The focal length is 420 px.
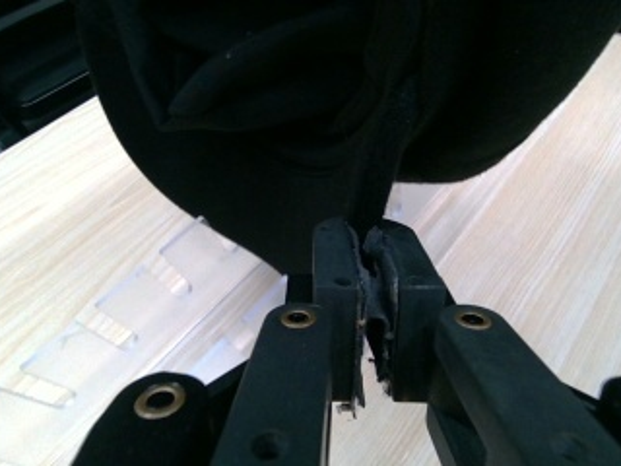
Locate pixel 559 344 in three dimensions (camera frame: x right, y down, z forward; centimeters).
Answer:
(13.9, 6.2, 22.8)

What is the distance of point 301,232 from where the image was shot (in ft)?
0.61

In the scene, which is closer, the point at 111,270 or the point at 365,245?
the point at 365,245

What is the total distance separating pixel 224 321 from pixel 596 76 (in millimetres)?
384

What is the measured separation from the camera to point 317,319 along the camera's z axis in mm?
73

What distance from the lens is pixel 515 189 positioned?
0.30 meters

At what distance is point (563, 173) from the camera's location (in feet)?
1.00

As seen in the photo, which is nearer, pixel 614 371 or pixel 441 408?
pixel 441 408

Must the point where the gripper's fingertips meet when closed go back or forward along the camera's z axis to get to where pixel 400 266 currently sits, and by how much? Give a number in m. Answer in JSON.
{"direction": "back", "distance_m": 0.027}

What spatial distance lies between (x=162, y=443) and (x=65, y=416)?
0.697ft

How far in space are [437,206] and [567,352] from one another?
0.407 feet

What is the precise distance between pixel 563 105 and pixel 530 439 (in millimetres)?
381

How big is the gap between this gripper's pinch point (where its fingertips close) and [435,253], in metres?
0.18

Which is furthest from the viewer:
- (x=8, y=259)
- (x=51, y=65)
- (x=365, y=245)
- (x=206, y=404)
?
(x=51, y=65)

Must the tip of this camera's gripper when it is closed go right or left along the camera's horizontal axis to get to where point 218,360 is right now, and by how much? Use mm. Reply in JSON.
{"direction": "left", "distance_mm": 68}

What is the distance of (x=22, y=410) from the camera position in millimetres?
197

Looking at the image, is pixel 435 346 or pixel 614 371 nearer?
pixel 435 346

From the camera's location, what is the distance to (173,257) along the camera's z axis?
222mm

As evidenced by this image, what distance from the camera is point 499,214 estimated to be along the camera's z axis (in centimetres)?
28.9

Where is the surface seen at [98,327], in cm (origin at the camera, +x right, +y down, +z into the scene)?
(-10.7, 4.7, 21.4)

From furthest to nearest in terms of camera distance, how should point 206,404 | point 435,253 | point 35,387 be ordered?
point 435,253 → point 35,387 → point 206,404

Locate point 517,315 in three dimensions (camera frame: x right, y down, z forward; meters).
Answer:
(0.121, 0.048, 0.242)

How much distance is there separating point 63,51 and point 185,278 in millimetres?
1006

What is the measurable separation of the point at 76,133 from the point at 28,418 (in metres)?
0.31

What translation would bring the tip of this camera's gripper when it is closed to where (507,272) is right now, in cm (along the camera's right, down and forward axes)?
(11.0, 1.9, 14.9)

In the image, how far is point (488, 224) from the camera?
0.938 feet

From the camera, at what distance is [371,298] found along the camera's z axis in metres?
0.09
